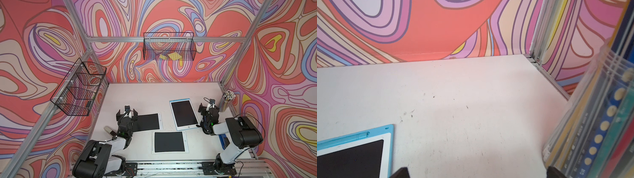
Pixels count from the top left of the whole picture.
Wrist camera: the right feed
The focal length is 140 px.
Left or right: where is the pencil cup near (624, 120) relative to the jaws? Confirmed: right.
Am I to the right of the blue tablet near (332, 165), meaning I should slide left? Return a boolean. true
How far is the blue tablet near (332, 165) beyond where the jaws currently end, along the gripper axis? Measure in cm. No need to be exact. 6 cm more.
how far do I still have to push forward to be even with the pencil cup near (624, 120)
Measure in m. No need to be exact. 0.03 m ahead.
